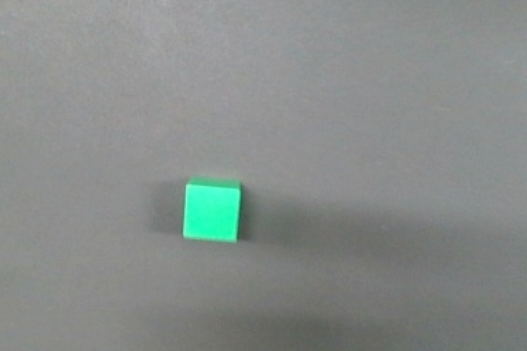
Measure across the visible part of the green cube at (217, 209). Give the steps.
Real span ~ 3.8 cm
Opposite edges: (184, 207), (241, 212)
Span in the image = sqrt((241 - 184)**2 + (212 - 207)**2) = 57 px
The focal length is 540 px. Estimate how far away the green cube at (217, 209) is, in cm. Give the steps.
Distance = focal length * real span / span in the image = 540 * 3.8 / 57 = 36.0 cm
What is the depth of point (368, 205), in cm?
37.9
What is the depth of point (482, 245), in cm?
38.5
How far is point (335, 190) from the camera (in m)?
0.376
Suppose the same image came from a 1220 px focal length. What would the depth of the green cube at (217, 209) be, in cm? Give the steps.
Distance = focal length * real span / span in the image = 1220 * 3.8 / 57 = 81.3 cm
